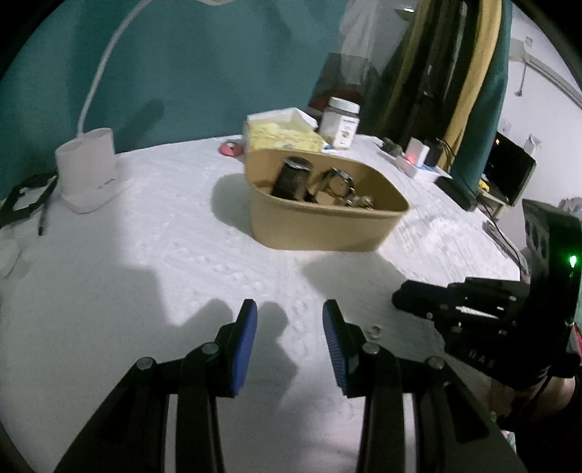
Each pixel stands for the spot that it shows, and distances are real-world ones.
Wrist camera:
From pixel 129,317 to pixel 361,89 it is one hundred fifty-two centimetres.
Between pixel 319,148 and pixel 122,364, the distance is thirty-six centimetres.
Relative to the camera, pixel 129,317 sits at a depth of twelve centimetres.
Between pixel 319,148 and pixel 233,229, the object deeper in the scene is pixel 319,148.
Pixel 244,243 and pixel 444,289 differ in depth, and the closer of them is pixel 444,289.
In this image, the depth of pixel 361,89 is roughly one hundred eight centimetres.
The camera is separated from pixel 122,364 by ten centimetres.
